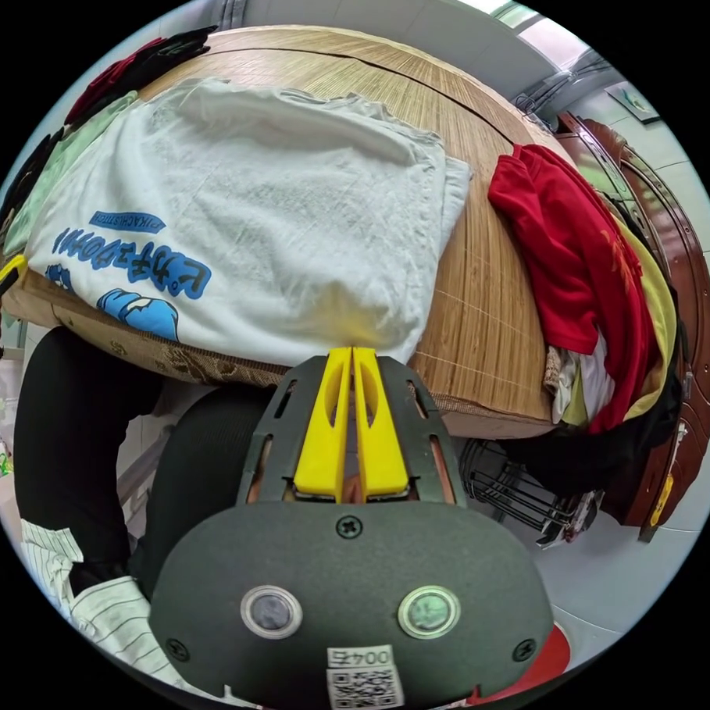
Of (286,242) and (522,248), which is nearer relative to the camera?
(286,242)

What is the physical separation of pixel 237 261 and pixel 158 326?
104 mm

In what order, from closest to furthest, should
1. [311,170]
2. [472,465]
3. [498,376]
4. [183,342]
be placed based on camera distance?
[183,342] → [311,170] → [498,376] → [472,465]

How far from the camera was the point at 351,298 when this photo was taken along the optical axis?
208 millimetres

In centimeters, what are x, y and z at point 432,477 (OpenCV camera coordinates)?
(2.5, 3.9, 6.0)

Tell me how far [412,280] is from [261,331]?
0.530 feet

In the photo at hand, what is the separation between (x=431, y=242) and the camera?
9.34 inches

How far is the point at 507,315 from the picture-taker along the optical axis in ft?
1.025

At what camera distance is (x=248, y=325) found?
0.193 meters

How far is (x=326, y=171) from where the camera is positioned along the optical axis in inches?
9.01

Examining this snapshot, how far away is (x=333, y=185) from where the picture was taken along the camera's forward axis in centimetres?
22.7

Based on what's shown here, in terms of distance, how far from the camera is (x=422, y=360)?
25.7 centimetres

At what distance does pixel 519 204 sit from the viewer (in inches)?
11.35

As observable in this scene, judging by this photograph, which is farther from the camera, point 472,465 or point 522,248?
point 472,465

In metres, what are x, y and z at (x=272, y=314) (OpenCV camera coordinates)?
(-0.080, -0.040, 0.200)

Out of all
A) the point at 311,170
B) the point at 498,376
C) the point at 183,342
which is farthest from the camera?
the point at 498,376

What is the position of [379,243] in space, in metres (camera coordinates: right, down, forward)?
(0.028, -0.123, 0.223)

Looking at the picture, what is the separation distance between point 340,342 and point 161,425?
93.4 centimetres

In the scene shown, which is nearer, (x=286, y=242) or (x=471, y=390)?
(x=286, y=242)

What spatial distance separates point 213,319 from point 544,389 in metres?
0.545

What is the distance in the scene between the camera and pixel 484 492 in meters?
1.075

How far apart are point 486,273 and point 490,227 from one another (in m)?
0.115

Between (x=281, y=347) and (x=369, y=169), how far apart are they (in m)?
0.275
